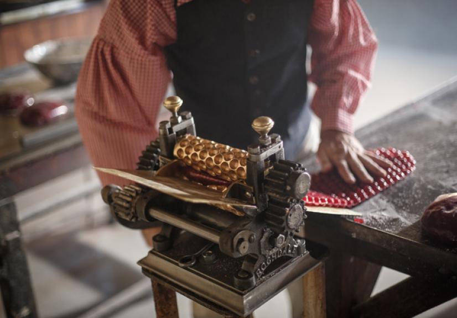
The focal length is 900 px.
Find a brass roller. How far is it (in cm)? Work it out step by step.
Pixel: (212, 157)
Opposite edges: (175, 145), (245, 169)
Apparent size = √((245 - 175)² + (169 - 145)²) = 74 px
True size ≈ 14.9 cm
Depth = focal length · true size / apparent size = 900 · 14.9 / 74 = 181.2 cm
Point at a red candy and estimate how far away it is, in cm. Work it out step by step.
Pixel: (358, 191)
Opposite edges: (305, 202), (415, 162)
Apparent size = √((415 - 305)² + (202 - 162)²) = 117 px
True size ≈ 27.4 cm
Depth = focal length · true size / apparent size = 900 · 27.4 / 117 = 210.8 cm
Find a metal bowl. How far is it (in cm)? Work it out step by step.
Pixel: (59, 58)
Opposite edges: (27, 61), (87, 52)
Apparent size = √((87 - 27)² + (61 - 52)²) = 61 px
True size ≈ 22.6 cm
Depth = focal length · true size / apparent size = 900 · 22.6 / 61 = 333.4 cm
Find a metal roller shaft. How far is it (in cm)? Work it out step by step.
Pixel: (186, 224)
Opposite edges: (149, 210), (219, 237)
Apparent size = √((219 - 149)² + (237 - 210)²) = 75 px
True size ≈ 14.9 cm
Depth = focal length · true size / apparent size = 900 · 14.9 / 75 = 178.8 cm
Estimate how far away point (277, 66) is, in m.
2.31
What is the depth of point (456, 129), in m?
2.39
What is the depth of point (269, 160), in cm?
170.7
